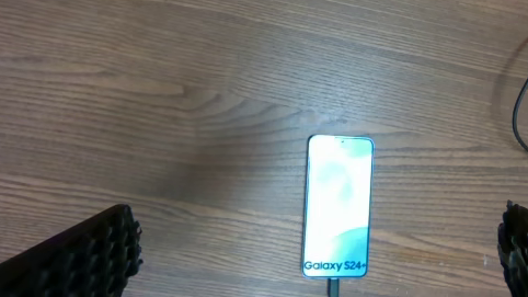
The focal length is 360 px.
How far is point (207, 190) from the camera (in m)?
0.387
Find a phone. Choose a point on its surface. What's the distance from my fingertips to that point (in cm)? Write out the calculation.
Where the fingertips would meet: pixel (305, 226), depth ≈ 9.5 cm
Phone: pixel (341, 155), depth ≈ 40.4 cm
Forward = object depth - fingertip depth = 40.4 - 9.5 = 30.9 cm
Right of the fingertips ≈ 3.7 cm
Down from the fingertips ≈ 2.8 cm
Distance = √(forward² + right² + down²) = √(30.9² + 3.7² + 2.8²) = 31.2 cm
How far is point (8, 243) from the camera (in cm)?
35.3
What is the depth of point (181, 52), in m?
0.390
